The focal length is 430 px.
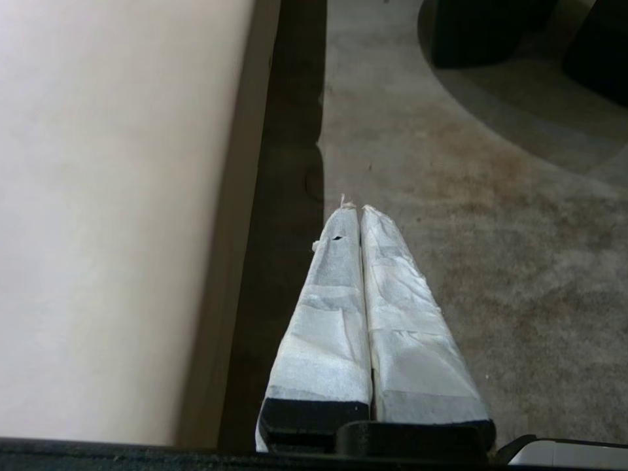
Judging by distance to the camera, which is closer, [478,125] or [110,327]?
[110,327]

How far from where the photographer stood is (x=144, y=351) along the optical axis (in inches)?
11.99

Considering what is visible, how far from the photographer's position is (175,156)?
1.305 feet

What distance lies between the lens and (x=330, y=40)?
4.030ft

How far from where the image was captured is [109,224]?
35.2 cm

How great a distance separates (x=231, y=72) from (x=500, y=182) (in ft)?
2.301

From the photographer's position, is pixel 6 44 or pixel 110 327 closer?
pixel 110 327

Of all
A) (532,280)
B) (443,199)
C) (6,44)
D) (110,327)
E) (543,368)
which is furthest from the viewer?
(443,199)

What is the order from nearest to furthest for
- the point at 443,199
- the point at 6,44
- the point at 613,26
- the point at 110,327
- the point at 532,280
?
1. the point at 110,327
2. the point at 6,44
3. the point at 532,280
4. the point at 443,199
5. the point at 613,26

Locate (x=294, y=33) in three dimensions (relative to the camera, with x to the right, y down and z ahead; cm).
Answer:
(-5.6, -58.5, 124.3)

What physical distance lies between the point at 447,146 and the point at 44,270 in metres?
0.895

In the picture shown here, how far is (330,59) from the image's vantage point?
118.3cm

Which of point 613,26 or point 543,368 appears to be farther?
point 613,26

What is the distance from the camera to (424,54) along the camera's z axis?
120.6 centimetres

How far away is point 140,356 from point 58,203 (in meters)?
0.155

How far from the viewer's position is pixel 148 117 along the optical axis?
0.419 meters

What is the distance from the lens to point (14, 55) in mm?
453

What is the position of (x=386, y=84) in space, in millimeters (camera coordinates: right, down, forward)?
(193, -398, 1130)

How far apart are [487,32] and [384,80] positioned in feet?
0.905

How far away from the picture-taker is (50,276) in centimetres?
32.3

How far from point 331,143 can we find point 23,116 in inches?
26.98

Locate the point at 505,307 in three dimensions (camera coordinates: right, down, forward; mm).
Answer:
(359, 136, 790)

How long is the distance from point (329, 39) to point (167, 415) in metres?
1.175
